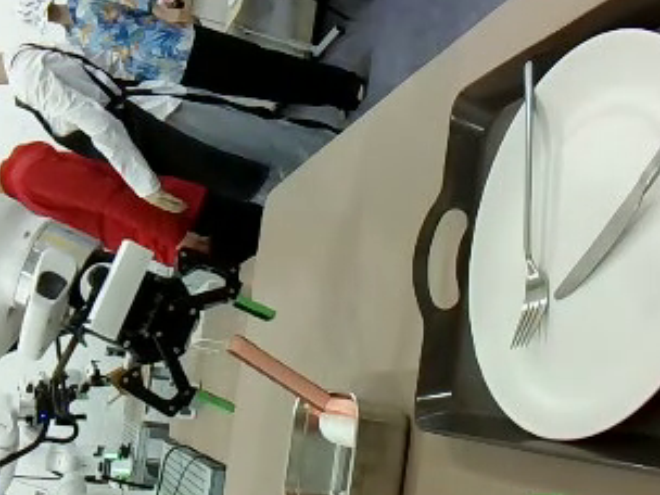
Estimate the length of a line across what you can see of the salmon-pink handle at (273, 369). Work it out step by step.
Real span ≈ 10.6 cm
Opposite edges: (229, 341), (326, 403)
Span in the image = √((326 − 229)² + (403 − 341)²) = 115 px
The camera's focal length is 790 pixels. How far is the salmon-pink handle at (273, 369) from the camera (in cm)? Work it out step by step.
Distance from the camera = focal length × real span ÷ span in the image = 790 × 10.6 ÷ 115 = 72.8 cm
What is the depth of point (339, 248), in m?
0.957
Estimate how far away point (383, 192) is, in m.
0.855
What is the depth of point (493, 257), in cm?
57.3
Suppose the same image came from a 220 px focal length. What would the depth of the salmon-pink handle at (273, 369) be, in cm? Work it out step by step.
Distance from the camera = focal length × real span ÷ span in the image = 220 × 10.6 ÷ 115 = 20.3 cm
